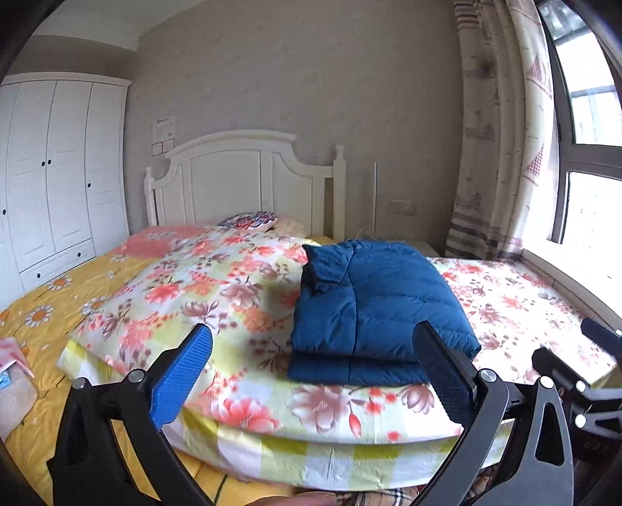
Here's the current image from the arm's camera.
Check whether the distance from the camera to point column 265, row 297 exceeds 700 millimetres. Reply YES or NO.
NO.
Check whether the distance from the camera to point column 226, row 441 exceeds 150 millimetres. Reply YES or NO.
YES.
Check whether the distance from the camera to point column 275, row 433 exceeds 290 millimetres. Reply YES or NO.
NO.
